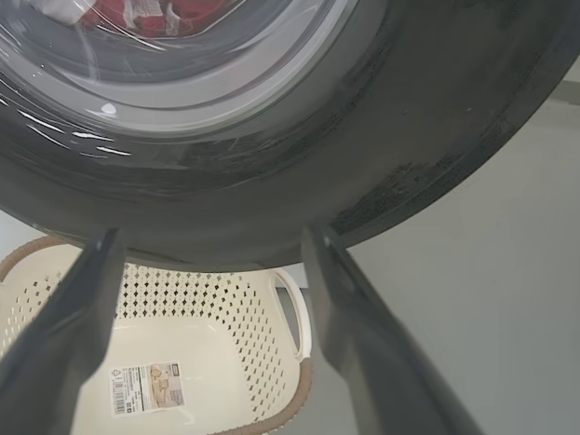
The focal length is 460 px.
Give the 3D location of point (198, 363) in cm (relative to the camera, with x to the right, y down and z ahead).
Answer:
(-10.8, 17.1, 54.0)

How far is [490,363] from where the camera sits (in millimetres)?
666

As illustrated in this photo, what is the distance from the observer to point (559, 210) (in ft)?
3.19

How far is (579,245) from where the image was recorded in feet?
2.97

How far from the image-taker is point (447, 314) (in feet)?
2.32

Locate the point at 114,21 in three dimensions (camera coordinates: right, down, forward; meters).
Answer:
(-0.166, -0.186, 0.396)

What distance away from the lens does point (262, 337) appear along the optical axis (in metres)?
0.52

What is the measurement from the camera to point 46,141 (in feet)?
1.09

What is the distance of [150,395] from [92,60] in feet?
1.17

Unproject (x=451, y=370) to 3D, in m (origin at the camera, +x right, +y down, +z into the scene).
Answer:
(0.199, 0.191, 0.637)

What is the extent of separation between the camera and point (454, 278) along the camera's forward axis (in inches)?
30.05

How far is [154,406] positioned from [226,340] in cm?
11.5

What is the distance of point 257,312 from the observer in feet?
1.71

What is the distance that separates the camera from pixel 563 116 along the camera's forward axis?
129.5 centimetres
